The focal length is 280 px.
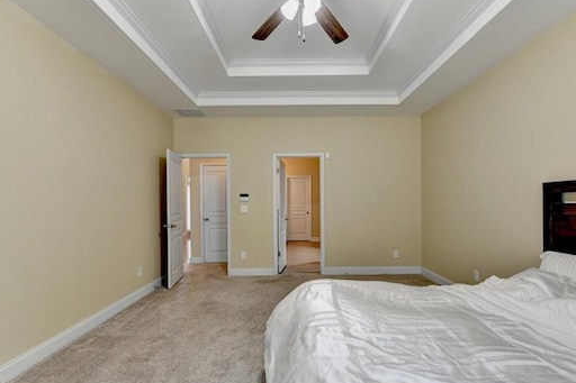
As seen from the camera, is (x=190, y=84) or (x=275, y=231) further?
(x=275, y=231)

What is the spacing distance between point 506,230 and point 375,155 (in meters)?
2.28

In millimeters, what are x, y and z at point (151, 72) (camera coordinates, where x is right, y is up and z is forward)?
(-1453, 1265, 3174)

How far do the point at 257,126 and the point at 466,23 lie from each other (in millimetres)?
3071

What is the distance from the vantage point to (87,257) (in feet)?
9.10

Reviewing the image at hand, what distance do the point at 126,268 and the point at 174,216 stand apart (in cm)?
108

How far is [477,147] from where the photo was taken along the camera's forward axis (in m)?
3.02

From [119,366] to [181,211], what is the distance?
2713mm

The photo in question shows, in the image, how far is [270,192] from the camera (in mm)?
4618

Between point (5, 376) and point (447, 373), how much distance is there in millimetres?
2710

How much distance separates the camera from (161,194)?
4.28 metres

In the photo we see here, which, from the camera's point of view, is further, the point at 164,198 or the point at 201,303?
the point at 164,198

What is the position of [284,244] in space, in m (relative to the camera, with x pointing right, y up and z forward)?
(-0.06, -0.99, 5.05)

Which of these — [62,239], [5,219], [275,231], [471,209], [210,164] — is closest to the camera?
[5,219]

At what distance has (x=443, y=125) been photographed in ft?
12.3

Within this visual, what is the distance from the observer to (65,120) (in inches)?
103

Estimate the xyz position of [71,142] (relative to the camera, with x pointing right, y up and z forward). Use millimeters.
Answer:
(-1930, 430, 2660)

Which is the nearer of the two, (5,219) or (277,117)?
(5,219)

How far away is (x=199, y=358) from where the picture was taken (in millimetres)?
2109

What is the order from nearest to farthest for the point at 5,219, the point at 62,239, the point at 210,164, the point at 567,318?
1. the point at 567,318
2. the point at 5,219
3. the point at 62,239
4. the point at 210,164

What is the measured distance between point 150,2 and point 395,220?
4.04 m

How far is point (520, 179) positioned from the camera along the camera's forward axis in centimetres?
241

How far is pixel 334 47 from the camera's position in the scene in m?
3.16
